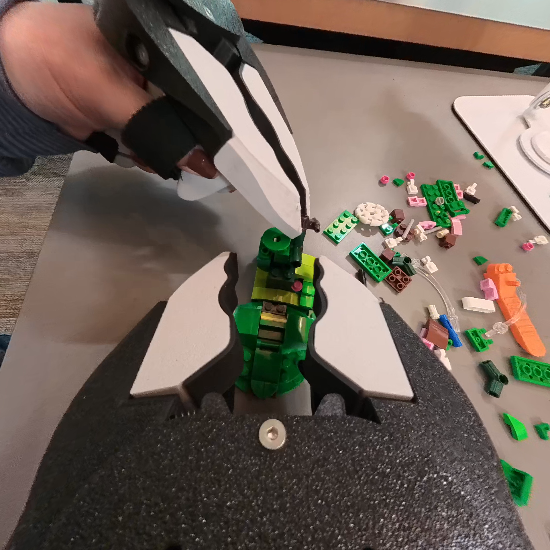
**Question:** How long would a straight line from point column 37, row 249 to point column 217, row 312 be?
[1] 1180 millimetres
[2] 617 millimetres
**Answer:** 1

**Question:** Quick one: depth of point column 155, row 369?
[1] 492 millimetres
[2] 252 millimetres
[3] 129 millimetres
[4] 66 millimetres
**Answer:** 4

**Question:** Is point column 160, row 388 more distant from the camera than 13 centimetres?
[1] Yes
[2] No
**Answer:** 2

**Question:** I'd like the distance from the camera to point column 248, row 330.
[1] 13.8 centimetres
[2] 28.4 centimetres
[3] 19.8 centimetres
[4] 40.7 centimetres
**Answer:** 1

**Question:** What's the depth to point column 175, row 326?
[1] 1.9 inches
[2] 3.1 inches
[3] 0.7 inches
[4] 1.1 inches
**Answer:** 2

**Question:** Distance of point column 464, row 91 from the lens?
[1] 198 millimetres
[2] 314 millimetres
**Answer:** 2

